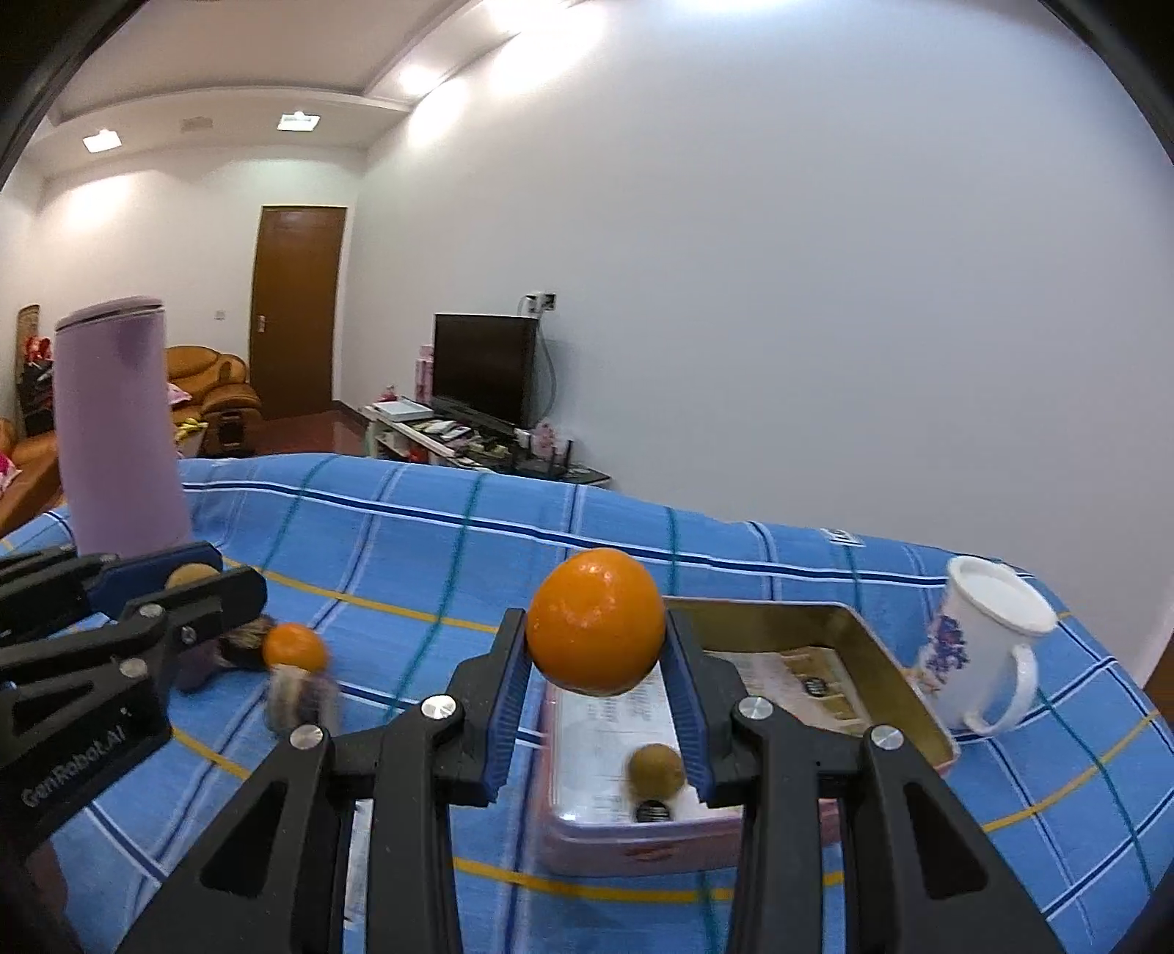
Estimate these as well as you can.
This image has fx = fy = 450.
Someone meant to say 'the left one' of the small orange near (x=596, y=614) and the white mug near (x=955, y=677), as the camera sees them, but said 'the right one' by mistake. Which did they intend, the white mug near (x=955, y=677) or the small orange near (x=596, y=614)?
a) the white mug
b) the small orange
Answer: b)
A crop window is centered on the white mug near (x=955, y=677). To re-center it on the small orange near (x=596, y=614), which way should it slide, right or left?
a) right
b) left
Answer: b)
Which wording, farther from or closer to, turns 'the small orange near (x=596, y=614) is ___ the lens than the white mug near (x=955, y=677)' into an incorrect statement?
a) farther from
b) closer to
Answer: a)
